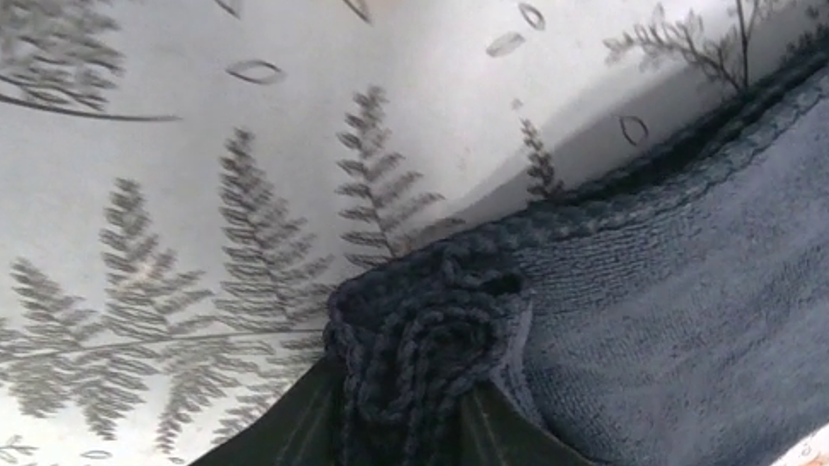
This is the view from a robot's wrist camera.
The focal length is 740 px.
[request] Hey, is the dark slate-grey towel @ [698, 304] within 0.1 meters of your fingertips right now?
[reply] yes
